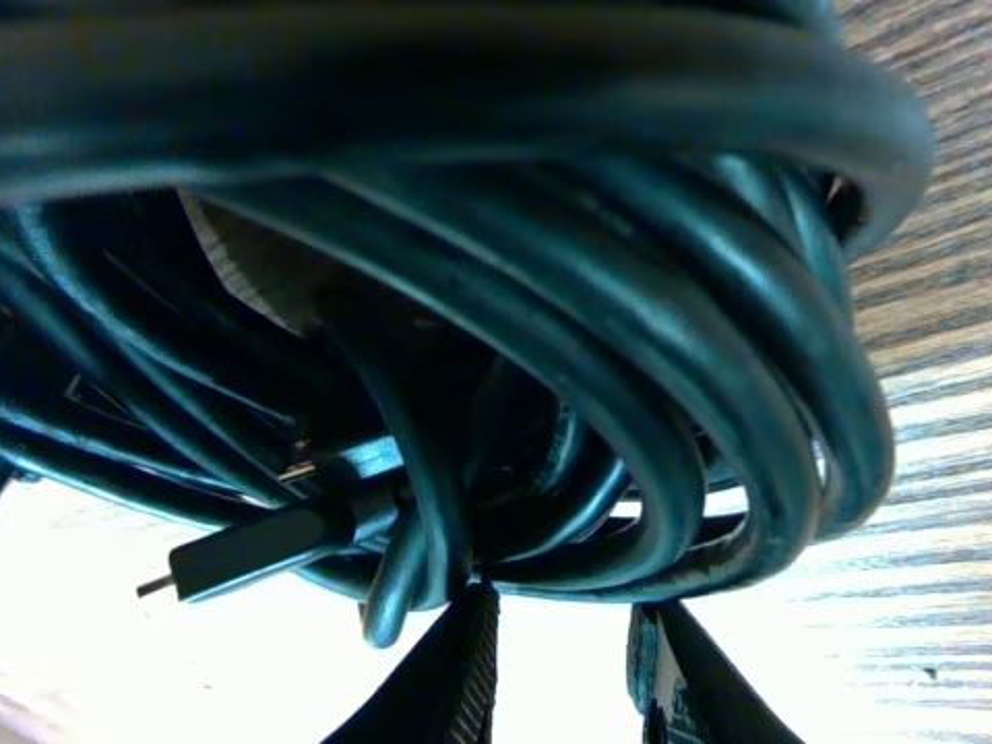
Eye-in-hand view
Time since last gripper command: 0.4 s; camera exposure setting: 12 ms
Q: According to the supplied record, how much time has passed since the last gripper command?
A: The time since the last gripper command is 0.4 s.
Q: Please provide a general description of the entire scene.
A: A bundle of dark cables lies coiled on a surface with a wood-grain pattern, with a dark connector visible among the loops. The tips of two gripper fingers appear at the bottom edge of the view. The lower part of the surface is very brightly lit, while the inside of the bundle is in deep shadow.
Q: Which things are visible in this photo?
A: Dark coiled cables, a dark connector, two gripper fingertips and a wood-grain surface are visible.
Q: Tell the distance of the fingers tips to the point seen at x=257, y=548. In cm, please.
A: 4.4
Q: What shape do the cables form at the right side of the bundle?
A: Rounded, curving loops
